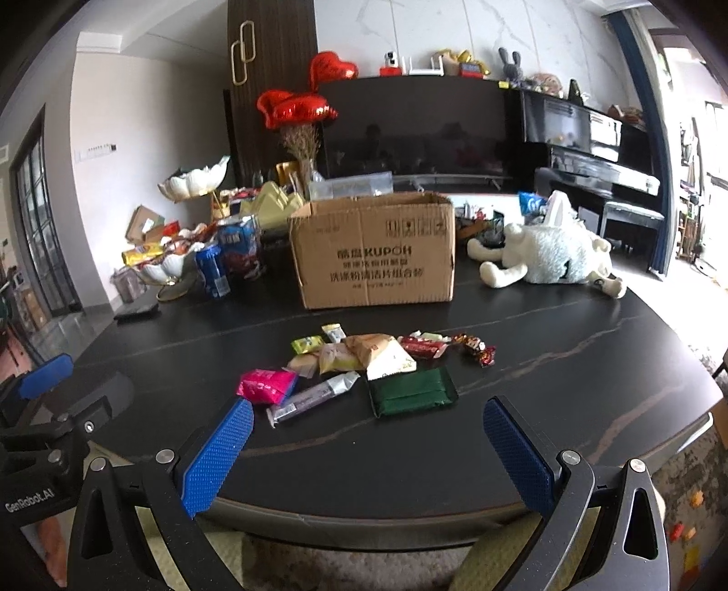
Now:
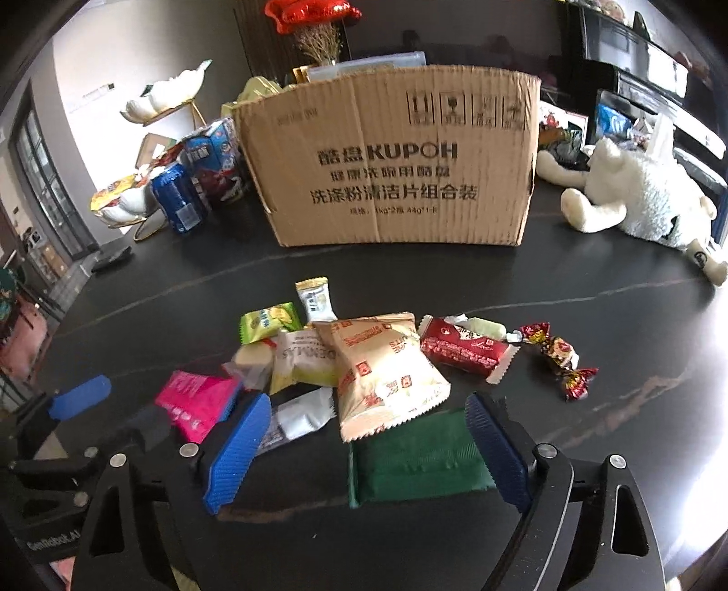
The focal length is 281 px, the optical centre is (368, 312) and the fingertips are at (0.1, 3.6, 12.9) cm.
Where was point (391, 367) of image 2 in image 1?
[387, 348]
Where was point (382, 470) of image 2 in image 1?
[388, 397]
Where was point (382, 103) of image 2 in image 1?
[373, 225]
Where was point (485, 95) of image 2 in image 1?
[425, 218]
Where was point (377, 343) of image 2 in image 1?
[379, 338]
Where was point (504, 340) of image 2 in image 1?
[441, 341]
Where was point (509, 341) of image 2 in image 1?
[444, 341]
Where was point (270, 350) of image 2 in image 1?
[313, 358]
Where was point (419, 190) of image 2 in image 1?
[391, 273]
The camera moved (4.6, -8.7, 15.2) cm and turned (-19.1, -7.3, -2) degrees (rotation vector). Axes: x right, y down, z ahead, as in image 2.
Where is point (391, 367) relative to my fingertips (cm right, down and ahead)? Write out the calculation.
In image 1: (387, 348)
Lens distortion: small
Corrected for the turn = (387, 348) rotated by (19.1, 7.3, 2) degrees = (425, 254)
Disparity in y = 254 - 367 = -113 px
Pixels from centre = 254 - 312 = -58 px
Depth = (focal length * move down - pixels from centre * move ahead) / disparity = (281 * (-8.7) - (-58) * 15.2) / (-113) = (-2444.7 - (-881.6)) / (-113) = -1563.1 / (-113) = 13.8 cm
Right of the camera = (x - centre x) * depth / focal length = (391 - 368) * 13.8 / 281 = 1.1 cm
Down from the camera = (y - centre y) * depth / focal length = (367 - 312) * 13.8 / 281 = 2.7 cm
From the fingertips = (right, down, depth) - fingertips = (1.1, 2.7, 13.8) - (0.1, 3.6, 12.9) = (1.0, -0.9, 0.9) cm
If I closed now, would that point be between the fingertips? maybe
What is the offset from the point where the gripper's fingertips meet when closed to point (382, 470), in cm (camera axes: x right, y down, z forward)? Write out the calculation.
In image 1: (388, 397)
Lens distortion: large, but it mostly cancels out here
Corrected for the turn = (388, 397) rotated by (19.1, 7.3, 2) degrees = (422, 303)
Disparity in y = 303 - 470 = -167 px
Pixels from centre = 303 - 312 = -9 px
Depth = (focal length * move down - pixels from centre * move ahead) / disparity = (281 * (-8.7) - (-9) * 15.2) / (-167) = (-2444.7 - (-136.8)) / (-167) = -2307.9 / (-167) = 13.8 cm
Right of the camera: about 0.8 cm
Down from the camera: about 8.7 cm
From the fingertips = (right, down, depth) - fingertips = (0.8, 8.7, 13.8) - (0.1, 3.6, 12.9) = (0.7, 5.1, 0.9) cm
If I closed now, would that point be between the fingertips? no
